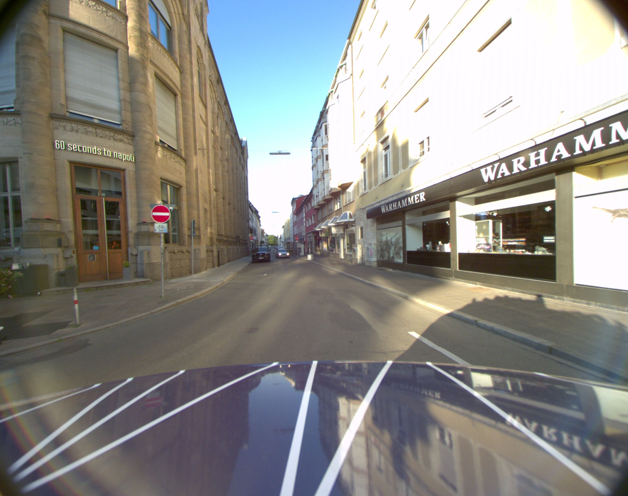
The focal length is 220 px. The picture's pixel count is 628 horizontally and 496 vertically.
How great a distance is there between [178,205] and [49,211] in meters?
5.38

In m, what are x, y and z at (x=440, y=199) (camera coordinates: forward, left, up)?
(7.88, -4.53, 1.72)

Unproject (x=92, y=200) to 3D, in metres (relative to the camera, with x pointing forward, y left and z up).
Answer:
(9.73, 9.64, 2.08)

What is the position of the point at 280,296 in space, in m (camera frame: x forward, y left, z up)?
(7.65, 1.15, -1.69)

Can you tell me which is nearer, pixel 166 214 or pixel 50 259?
pixel 166 214

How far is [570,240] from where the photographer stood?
486cm

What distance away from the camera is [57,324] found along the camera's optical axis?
566 cm

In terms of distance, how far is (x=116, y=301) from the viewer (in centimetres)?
765

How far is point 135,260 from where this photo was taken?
34.4 ft

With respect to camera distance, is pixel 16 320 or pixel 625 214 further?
pixel 16 320

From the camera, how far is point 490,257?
6.98m

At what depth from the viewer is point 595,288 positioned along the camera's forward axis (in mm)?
4546

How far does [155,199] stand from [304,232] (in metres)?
32.5

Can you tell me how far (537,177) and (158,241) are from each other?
555 inches

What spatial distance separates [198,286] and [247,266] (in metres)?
10.2

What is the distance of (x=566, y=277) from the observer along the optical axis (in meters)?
4.95

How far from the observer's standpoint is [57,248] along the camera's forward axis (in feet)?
28.9

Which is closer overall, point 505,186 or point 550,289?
point 550,289

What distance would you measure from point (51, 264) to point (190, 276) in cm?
557

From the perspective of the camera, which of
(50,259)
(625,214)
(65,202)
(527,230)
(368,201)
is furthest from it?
(368,201)

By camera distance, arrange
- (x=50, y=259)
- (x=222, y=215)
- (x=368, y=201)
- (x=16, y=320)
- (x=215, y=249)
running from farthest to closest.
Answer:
1. (x=222, y=215)
2. (x=215, y=249)
3. (x=368, y=201)
4. (x=50, y=259)
5. (x=16, y=320)

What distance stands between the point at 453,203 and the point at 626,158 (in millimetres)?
4065

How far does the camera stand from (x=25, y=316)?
6.13m
